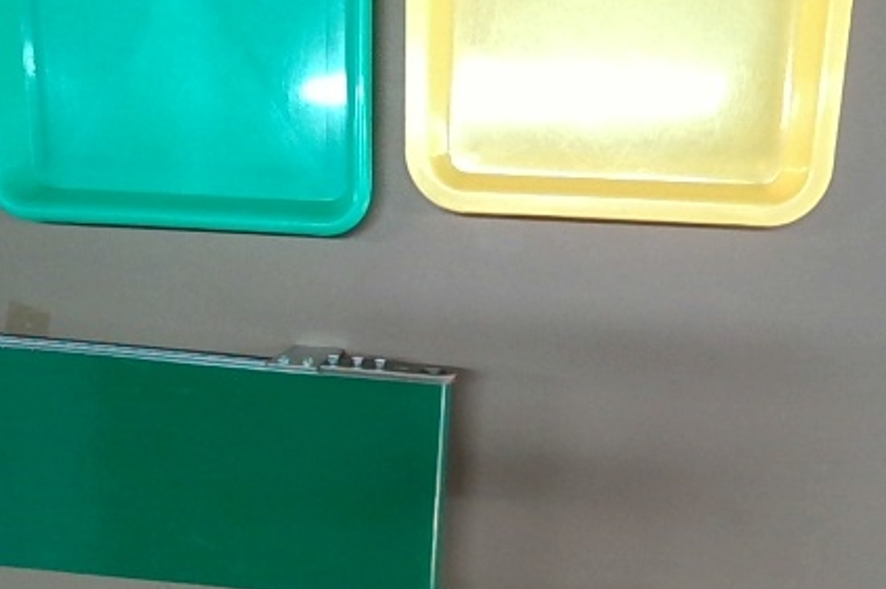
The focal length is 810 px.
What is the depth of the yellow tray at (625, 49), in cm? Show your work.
Actual size ≈ 26.5 cm
Edges: (406, 54), (845, 54)
Apparent size = 845 - 406 = 439 px
Distance = focal length × actual size / apparent size = 810 × 26.5 / 439 = 48.9 cm
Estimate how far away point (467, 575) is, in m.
0.592
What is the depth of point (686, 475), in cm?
56.9
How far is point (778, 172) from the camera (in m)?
0.519
